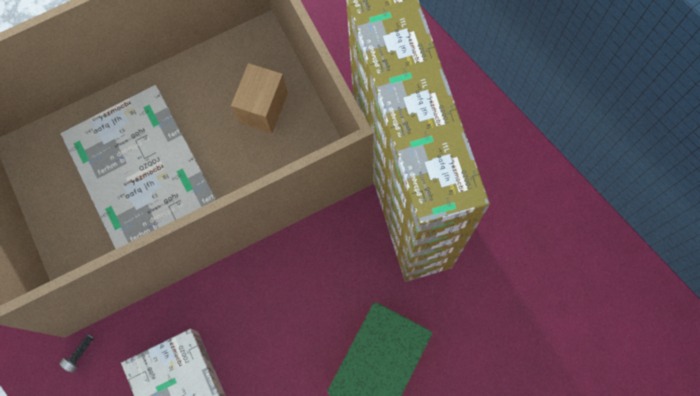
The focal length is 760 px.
Operator: How much deeper does the bolt at (76,355) sit in the image than the box at (413,136)?
[a] 110 mm [b] 51 mm [c] 503 mm [d] 235 mm
Robot: d
Operator: If you stretched a string from the sponge at (380,355) straight to the bolt at (76,355), how long would it be?
[a] 326 mm [b] 155 mm
Robot: a
Operator: How far is the block at (259,98) from where the picture was taken?
[a] 1730 mm [b] 576 mm [c] 831 mm [d] 1199 mm
Robot: c
Operator: From where this photo was taken, how far away is the sponge at (380,355)?
[a] 3233 mm [b] 6597 mm [c] 776 mm [d] 1584 mm
Robot: c
Operator: Which is the more faraway one, pixel (35,4) or pixel (276,137)?
[a] pixel (276,137) [b] pixel (35,4)
Robot: b
Operator: How far is the block at (259,98) from the box at (413,136)?
[a] 108 mm [b] 181 mm [c] 303 mm [d] 65 mm
Robot: c
Operator: I need the actual distance from pixel (35,4) to pixel (54,82), not the on-screen one.
[a] 1121 mm [b] 522 mm
Robot: a
Operator: How far from the camera would you say pixel (475,110) is?
[a] 249 mm [b] 468 mm [c] 881 mm
Robot: c
